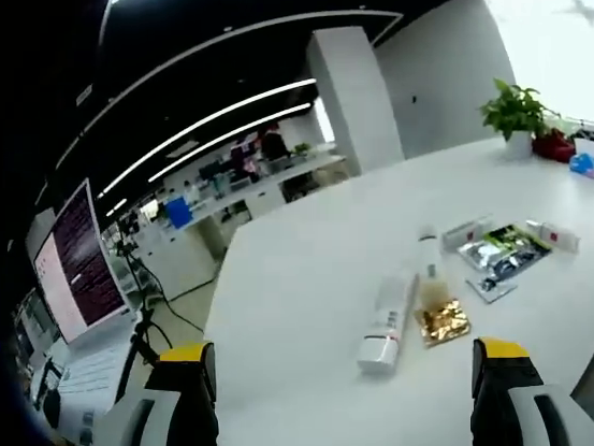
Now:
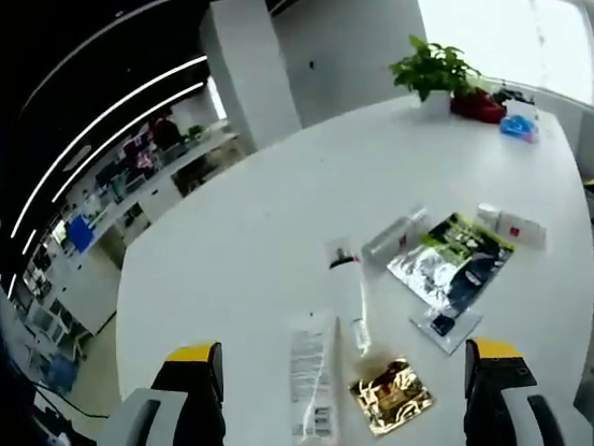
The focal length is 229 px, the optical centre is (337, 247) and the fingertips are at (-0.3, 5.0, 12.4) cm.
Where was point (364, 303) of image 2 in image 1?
[437, 262]
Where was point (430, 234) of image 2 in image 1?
[490, 234]
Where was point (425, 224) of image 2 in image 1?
[489, 228]
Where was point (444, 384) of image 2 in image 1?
[481, 321]
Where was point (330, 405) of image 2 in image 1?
[399, 313]
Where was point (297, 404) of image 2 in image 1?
[377, 312]
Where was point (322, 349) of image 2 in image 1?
[403, 286]
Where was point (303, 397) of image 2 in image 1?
[383, 306]
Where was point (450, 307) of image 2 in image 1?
[494, 275]
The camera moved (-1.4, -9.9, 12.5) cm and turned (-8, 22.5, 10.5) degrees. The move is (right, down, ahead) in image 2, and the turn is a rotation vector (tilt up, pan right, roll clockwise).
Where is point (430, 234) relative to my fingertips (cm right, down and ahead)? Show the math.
Match in image 1: (490, 234)
Lens distortion: too large to triangulate
Depth ≈ 30.5 cm
Right of the camera ≈ 13.1 cm
Down from the camera ≈ -1.7 cm
From the fingertips = (right, down, depth) - fingertips = (13.1, -1.7, 30.5) - (-0.3, 5.0, 12.4) = (13.4, -6.7, 18.1) cm
Would closing now pinch that exact spot? no
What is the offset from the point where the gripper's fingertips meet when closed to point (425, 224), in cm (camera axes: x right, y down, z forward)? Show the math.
Match in image 1: (489, 228)
Lens distortion: too large to triangulate
Depth ≈ 32.0 cm
Right of the camera ≈ 13.1 cm
Down from the camera ≈ -3.4 cm
From the fingertips = (right, down, depth) - fingertips = (13.1, -3.4, 32.0) - (-0.3, 5.0, 12.4) = (13.4, -8.4, 19.6) cm
Would closing now pinch that exact spot? no
